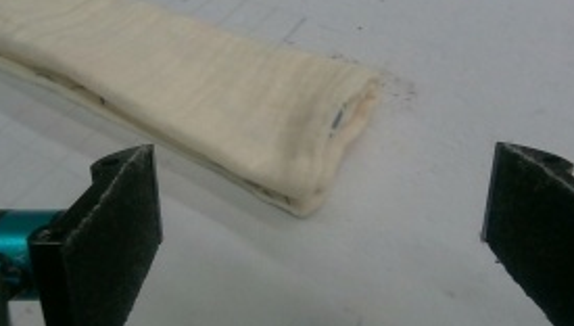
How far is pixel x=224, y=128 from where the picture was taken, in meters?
0.174 m

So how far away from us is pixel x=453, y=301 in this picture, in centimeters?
14.5 cm

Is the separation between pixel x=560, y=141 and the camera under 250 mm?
yes

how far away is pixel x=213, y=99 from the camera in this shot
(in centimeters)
18.2 cm

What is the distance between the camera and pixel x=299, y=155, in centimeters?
16.3 cm

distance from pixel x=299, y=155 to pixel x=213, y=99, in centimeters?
4.5 cm

